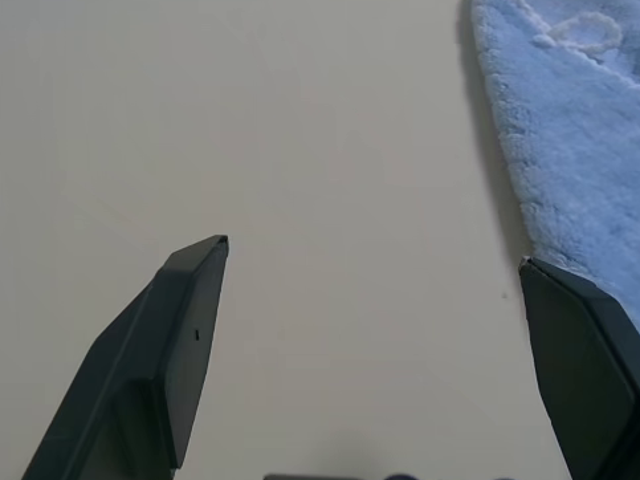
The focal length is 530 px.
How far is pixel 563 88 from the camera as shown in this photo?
0.817 feet

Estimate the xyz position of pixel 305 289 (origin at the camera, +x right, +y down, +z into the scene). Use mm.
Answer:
(-6, 20, 213)

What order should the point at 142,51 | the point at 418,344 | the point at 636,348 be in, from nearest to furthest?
the point at 636,348 < the point at 418,344 < the point at 142,51

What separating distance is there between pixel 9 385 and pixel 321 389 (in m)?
0.115

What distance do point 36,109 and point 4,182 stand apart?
0.140ft

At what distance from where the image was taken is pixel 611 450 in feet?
0.273

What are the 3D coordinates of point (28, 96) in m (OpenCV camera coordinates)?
(-0.145, -0.072, 0.261)

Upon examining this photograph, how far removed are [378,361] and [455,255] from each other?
56 mm

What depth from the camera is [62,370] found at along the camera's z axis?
195 millimetres

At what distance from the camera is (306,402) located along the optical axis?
191mm

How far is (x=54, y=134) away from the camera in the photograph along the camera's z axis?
0.250m

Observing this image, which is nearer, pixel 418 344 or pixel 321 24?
pixel 418 344

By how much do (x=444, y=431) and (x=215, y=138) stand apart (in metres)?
0.162

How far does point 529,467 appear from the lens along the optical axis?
17.6 cm

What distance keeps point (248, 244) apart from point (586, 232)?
0.137 meters

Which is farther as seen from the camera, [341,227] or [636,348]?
[341,227]

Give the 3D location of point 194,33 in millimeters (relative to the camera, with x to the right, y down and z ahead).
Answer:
(-68, -111, 281)

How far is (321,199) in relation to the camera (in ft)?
0.762

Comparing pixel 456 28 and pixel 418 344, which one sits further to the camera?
pixel 456 28

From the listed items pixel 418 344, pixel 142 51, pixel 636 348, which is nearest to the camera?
pixel 636 348

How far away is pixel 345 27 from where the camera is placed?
28.3 cm

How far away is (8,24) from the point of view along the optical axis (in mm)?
285

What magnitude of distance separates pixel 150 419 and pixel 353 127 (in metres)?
0.191
